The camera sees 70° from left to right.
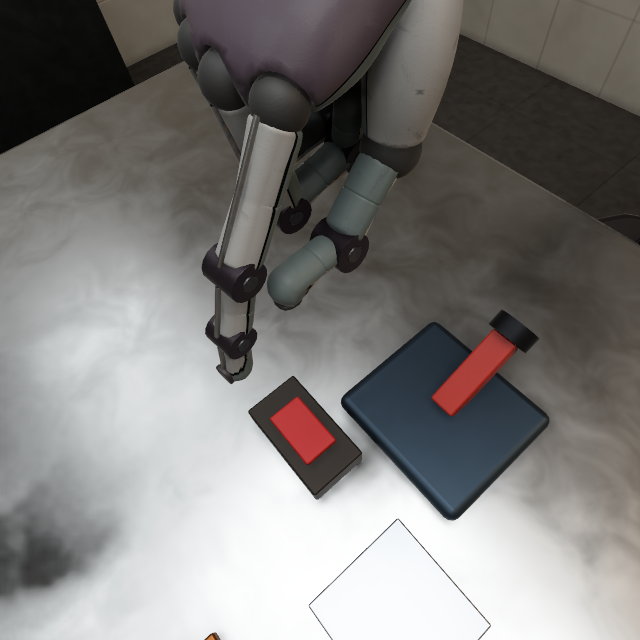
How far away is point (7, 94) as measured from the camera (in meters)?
1.50

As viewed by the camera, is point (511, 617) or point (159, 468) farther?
point (159, 468)

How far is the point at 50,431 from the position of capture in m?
0.42

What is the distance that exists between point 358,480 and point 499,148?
5.872ft

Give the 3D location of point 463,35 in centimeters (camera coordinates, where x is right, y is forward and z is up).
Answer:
(70.1, 224.4, 139.0)

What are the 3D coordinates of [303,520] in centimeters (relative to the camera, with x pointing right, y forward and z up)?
(-1.3, 35.9, -15.7)

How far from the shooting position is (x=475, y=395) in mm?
380

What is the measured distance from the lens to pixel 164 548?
358mm

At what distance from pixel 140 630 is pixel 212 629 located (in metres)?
0.05

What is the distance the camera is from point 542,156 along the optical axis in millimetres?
1773

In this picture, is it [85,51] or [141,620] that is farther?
[85,51]

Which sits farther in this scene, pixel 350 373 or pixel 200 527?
pixel 350 373

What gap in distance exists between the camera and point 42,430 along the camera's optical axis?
417mm

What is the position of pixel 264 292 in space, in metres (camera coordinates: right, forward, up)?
(-0.057, 0.475, 0.028)

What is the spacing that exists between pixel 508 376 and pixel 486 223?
18.0cm

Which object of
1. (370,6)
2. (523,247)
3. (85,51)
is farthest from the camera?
(85,51)

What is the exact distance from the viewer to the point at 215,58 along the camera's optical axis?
0.415 ft

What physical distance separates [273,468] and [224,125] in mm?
302

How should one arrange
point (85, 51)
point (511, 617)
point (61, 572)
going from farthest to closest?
point (85, 51)
point (61, 572)
point (511, 617)

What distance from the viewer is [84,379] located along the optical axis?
441 mm

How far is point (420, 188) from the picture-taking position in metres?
0.53

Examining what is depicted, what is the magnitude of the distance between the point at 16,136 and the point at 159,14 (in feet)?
3.83

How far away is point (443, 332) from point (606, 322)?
0.15 m
